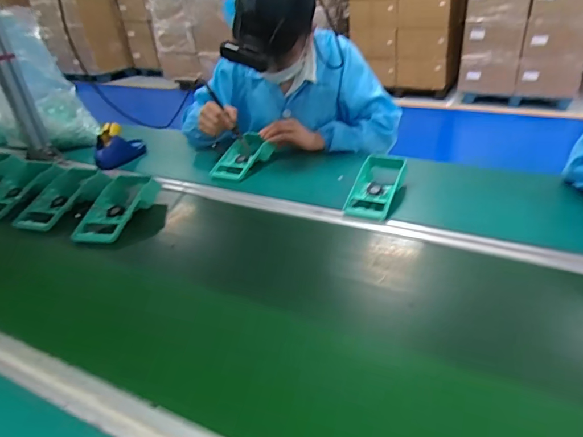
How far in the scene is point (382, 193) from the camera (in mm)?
748

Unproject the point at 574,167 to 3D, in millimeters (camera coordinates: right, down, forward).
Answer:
(533, -97, 716)

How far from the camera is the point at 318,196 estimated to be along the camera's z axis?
908 millimetres

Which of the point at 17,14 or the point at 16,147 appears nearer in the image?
the point at 17,14

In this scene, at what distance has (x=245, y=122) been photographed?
44.75 inches

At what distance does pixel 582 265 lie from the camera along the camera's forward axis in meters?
0.561

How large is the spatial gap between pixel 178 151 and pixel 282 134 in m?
0.438

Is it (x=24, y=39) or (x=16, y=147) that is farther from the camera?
(x=16, y=147)

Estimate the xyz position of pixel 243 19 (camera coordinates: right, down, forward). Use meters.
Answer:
(-0.095, -0.401, 0.826)

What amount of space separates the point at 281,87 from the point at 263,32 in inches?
10.04

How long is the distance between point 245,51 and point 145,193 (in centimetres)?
33.8

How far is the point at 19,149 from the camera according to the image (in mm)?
1173

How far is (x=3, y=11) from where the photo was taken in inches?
37.77

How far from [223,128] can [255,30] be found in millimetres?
232

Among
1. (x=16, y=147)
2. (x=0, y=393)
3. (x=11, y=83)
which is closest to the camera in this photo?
(x=0, y=393)

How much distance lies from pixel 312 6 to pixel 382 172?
1.239 ft

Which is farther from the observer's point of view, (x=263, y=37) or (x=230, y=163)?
(x=230, y=163)

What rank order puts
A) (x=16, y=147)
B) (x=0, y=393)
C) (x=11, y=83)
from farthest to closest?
(x=16, y=147) > (x=11, y=83) > (x=0, y=393)

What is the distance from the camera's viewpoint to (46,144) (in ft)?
3.559

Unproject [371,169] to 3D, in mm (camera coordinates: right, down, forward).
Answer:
(168, -101, 830)

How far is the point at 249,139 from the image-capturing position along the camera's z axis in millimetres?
995

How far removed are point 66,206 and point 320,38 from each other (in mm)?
669

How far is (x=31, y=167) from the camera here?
969 millimetres
